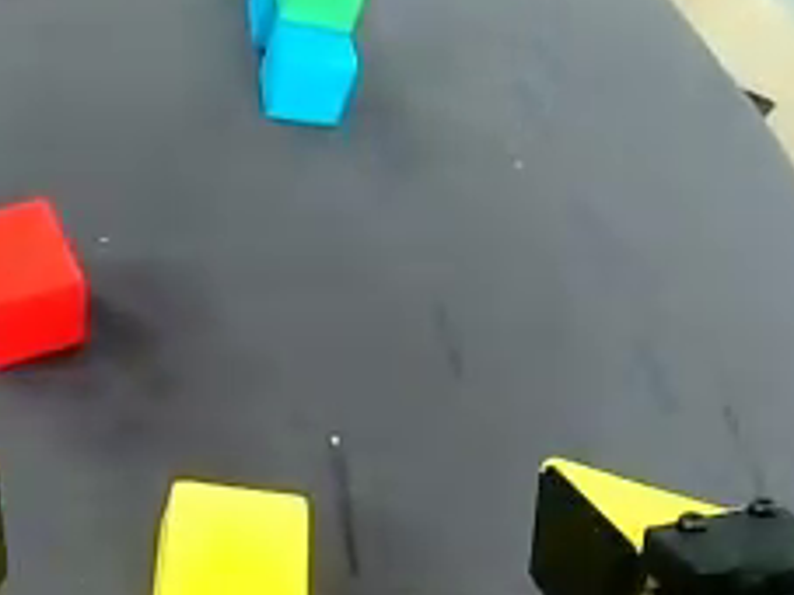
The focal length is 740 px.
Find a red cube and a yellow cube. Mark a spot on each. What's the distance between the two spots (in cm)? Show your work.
Red cube: at (19, 274), depth ≈ 17.6 cm
Yellow cube: at (229, 544), depth ≈ 14.2 cm
Offset across the image ≈ 7.7 cm
Depth offset = 17.6 − 14.2 = 3.4 cm
Straight-line distance = √(offset across the image² + depth offset²) = √(7.7² + 3.4²) = 8.4 cm
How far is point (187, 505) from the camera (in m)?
0.147
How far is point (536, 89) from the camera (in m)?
0.359
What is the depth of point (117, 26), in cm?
31.0
